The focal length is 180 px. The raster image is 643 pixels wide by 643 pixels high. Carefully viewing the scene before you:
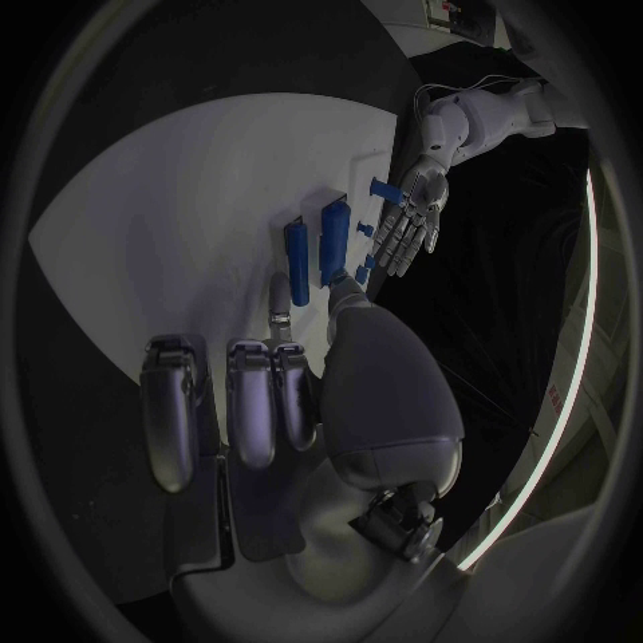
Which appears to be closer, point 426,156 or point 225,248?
point 225,248

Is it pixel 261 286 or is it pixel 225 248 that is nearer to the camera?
pixel 225 248

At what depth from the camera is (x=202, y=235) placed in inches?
3.36

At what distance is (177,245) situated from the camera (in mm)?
74

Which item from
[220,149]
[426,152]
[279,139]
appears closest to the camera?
[220,149]

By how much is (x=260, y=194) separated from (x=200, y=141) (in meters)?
0.05

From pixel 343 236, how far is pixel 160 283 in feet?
0.43

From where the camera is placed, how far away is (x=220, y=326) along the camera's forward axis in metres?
0.12

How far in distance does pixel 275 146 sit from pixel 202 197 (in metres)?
0.06

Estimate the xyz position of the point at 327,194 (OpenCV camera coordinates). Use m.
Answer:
(0.009, -0.089, 0.144)

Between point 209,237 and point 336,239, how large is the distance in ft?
0.31

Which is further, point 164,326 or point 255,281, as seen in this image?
point 255,281

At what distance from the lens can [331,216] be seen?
130 millimetres

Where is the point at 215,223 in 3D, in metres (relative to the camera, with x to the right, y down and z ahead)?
(-0.059, -0.045, 0.089)

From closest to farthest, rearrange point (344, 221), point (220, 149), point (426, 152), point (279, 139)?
point (220, 149) < point (279, 139) < point (344, 221) < point (426, 152)

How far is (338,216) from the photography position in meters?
0.13

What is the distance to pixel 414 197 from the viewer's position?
0.885 ft

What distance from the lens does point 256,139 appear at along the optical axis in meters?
0.08

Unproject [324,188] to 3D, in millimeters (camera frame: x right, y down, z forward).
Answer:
(7, -100, 153)

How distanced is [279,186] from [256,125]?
0.04 metres

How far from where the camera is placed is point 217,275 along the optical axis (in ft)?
0.34

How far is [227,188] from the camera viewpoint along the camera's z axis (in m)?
0.09
